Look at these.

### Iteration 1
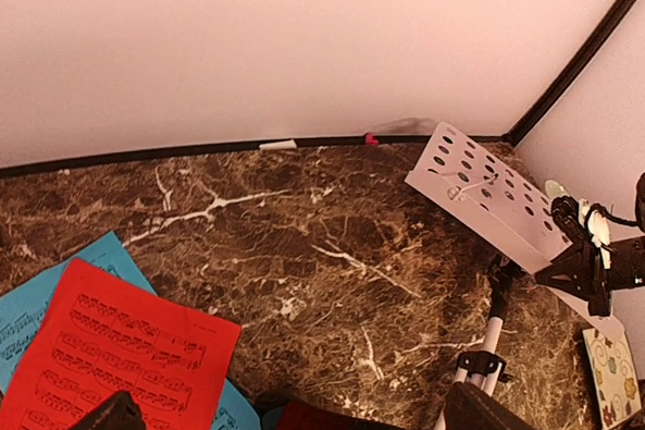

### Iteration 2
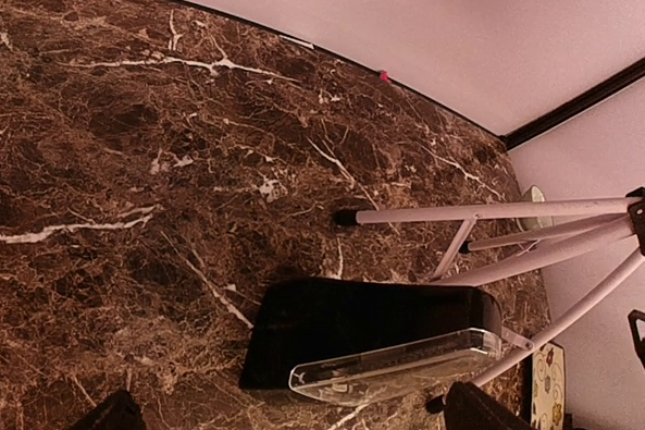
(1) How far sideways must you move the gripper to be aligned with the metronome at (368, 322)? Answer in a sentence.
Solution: The side offset from the fingertips to the metronome at (368, 322) works out to 4.8 cm to the right.
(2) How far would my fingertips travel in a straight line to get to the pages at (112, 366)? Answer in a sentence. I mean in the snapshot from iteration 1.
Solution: The separation between the fingertips and the pages at (112, 366) measures 31.6 cm.
